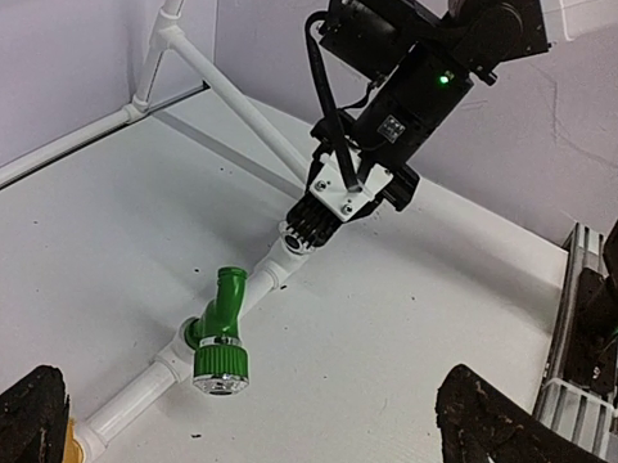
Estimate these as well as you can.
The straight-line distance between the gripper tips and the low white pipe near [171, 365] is 291 millimetres.
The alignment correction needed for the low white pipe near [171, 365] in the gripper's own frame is 74 millimetres left and 215 millimetres down.
